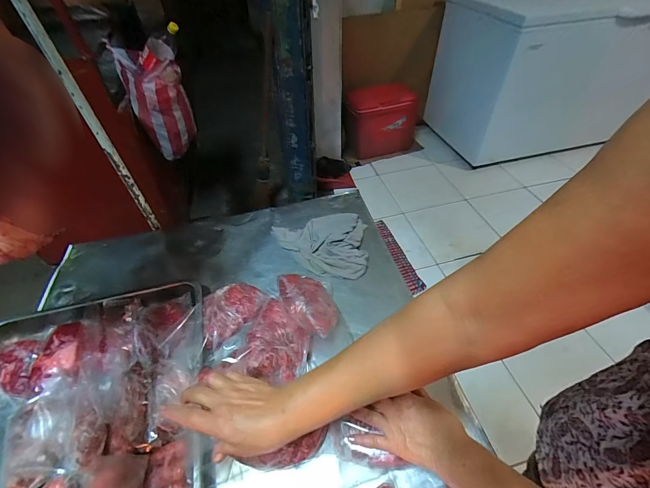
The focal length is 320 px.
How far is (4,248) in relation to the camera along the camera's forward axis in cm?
36.6

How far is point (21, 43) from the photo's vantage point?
0.530 metres

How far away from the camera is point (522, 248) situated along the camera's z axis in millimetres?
262

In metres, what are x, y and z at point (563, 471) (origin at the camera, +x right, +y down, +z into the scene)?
(0.312, 0.298, 0.418)

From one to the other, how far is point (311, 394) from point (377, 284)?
13.92 inches

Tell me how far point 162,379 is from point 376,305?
40.2cm

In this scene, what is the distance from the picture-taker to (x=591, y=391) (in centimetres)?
42.4

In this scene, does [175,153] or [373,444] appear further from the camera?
[175,153]

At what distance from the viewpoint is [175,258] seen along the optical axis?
752mm

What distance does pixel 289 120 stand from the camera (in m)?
1.386

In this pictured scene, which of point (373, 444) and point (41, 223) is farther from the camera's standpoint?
point (41, 223)

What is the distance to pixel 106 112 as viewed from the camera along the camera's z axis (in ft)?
3.710

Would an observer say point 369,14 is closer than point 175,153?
No

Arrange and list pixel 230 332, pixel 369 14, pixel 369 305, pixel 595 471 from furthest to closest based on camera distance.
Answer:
pixel 369 14 → pixel 369 305 → pixel 230 332 → pixel 595 471

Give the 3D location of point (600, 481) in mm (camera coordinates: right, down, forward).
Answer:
(317, 274, 368)

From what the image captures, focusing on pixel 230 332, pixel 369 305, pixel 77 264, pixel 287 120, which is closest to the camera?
pixel 230 332

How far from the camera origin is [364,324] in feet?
2.030

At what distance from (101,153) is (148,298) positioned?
345mm

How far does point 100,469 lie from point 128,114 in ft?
3.884

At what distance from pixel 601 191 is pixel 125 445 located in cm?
61.2

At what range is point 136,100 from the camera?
1.177 m

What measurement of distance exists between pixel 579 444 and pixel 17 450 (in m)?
0.760

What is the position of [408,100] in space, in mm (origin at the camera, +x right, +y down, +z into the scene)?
(513, -877, 1953)
